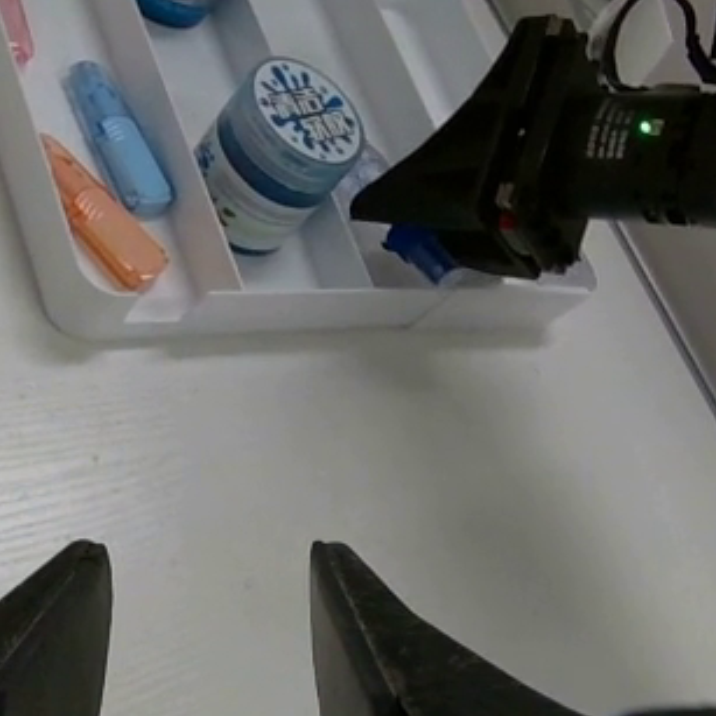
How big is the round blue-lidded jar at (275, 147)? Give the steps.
Physical span ≈ 8.3 cm
Edges: (215, 208), (337, 86)
Span in the image = √((337 − 215)² + (208 − 86)²) = 173 px
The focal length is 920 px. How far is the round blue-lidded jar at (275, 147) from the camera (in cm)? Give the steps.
Distance from the camera = focal length × physical span ÷ span in the image = 920 × 8.3 ÷ 173 = 44.1 cm
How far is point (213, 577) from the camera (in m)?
0.377
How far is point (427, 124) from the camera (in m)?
0.556
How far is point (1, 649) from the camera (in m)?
0.096
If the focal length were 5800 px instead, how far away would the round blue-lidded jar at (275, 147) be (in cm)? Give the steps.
Distance from the camera = focal length × physical span ÷ span in the image = 5800 × 8.3 ÷ 173 = 278.3 cm
